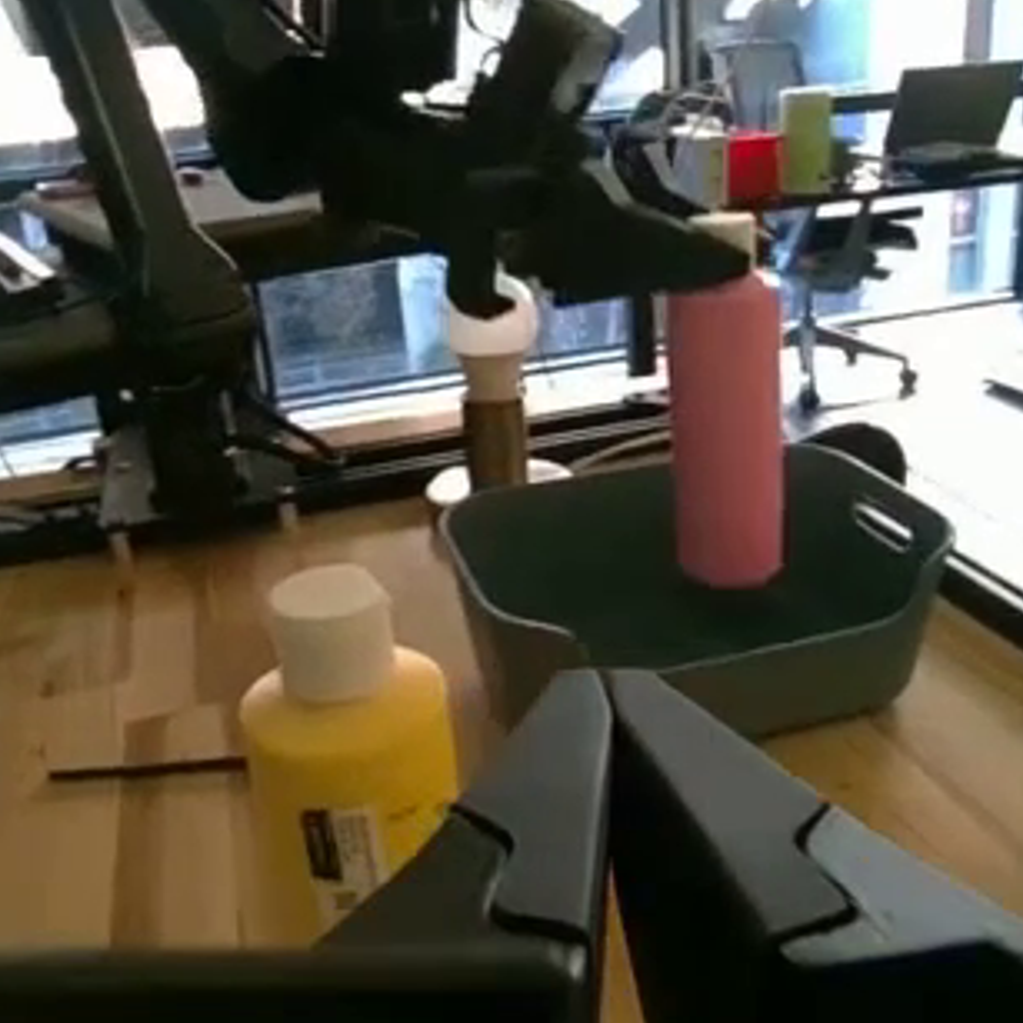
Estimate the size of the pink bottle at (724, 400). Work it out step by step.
Real size ~ 13.6 cm
Edges: (721, 289), (731, 588)
Size in the image = sqrt((731 - 721)**2 + (588 - 289)**2) = 299 px
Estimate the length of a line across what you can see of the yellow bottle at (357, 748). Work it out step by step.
Real size ~ 4.6 cm
Edges: (248, 761), (450, 738)
Size in the image = sqrt((450 - 248)**2 + (761 - 738)**2) = 203 px
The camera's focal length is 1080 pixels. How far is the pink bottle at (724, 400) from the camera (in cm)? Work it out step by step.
Distance = focal length * real size / size in the image = 1080 * 13.6 / 299 = 49.1 cm
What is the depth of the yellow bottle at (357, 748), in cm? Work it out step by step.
Distance = focal length * real size / size in the image = 1080 * 4.6 / 203 = 24.5 cm
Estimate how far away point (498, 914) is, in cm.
6.0
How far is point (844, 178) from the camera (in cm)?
244.1
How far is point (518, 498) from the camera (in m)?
0.516
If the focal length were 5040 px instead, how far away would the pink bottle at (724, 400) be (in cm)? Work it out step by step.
Distance = focal length * real size / size in the image = 5040 * 13.6 / 299 = 229.2 cm
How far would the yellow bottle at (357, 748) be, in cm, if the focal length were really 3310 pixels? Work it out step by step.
Distance = focal length * real size / size in the image = 3310 * 4.6 / 203 = 75.0 cm
